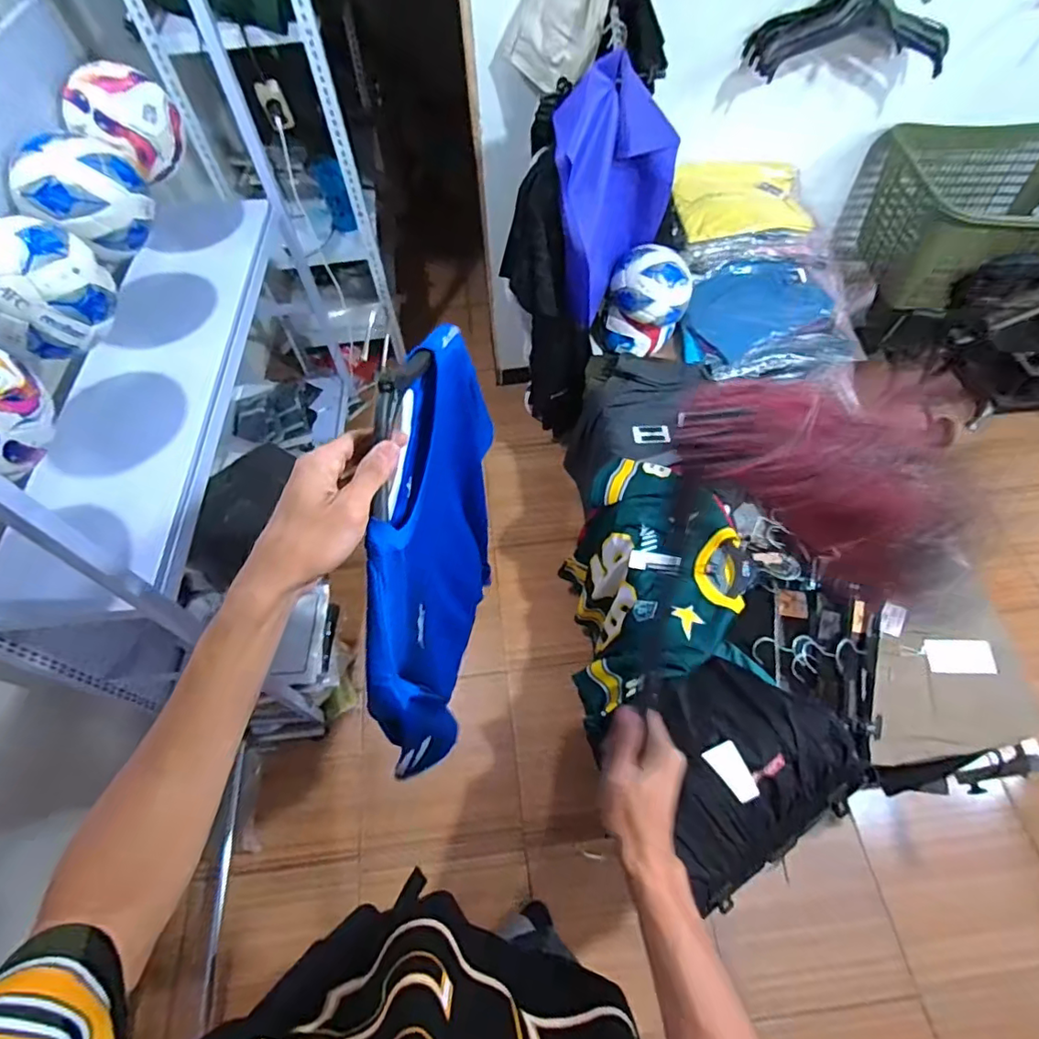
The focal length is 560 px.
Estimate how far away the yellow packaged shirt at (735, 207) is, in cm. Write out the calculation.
Edges: (674, 203), (798, 192)
Physical size ≈ 33.5 cm
Size in the image = √((798 - 674)² + (203 - 192)²) = 124 px
Depth = focal length · physical size / size in the image = 560 · 33.5 / 124 = 151.3 cm
